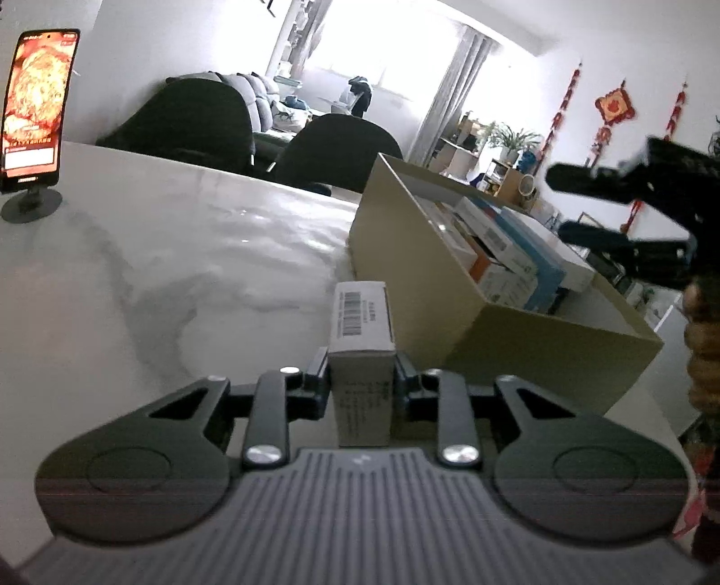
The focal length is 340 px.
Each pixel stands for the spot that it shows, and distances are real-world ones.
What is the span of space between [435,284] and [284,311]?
0.132 m

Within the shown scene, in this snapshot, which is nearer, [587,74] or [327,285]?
[327,285]

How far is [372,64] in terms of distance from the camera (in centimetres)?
396.8

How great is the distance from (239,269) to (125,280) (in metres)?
0.105

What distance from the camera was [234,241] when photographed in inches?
12.59

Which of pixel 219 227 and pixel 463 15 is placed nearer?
pixel 219 227

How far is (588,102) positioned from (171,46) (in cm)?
326.2

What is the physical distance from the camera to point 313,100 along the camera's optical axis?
4.141m

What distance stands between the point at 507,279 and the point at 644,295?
6.918ft

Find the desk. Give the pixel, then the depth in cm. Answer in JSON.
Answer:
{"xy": [189, 270], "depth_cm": 25.9}

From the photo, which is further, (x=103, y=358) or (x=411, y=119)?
(x=411, y=119)

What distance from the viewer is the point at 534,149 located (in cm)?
297.3

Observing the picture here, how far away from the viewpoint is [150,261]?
0.809 ft

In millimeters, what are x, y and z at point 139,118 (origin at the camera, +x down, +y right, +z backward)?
(-516, -710, -809)

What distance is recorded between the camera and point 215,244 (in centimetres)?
30.5

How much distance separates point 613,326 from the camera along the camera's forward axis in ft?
0.909

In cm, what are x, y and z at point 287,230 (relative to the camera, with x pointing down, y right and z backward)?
(-5.7, -8.5, -38.1)

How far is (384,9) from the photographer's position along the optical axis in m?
3.451
